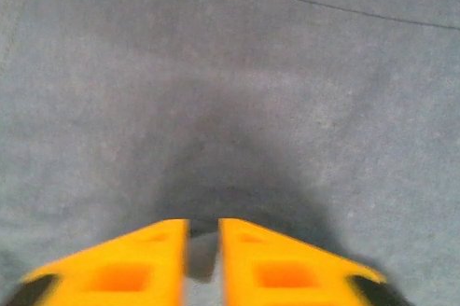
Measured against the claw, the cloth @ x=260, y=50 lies right.
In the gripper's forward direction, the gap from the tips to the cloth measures 7cm.
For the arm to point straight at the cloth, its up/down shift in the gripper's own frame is 3cm up.
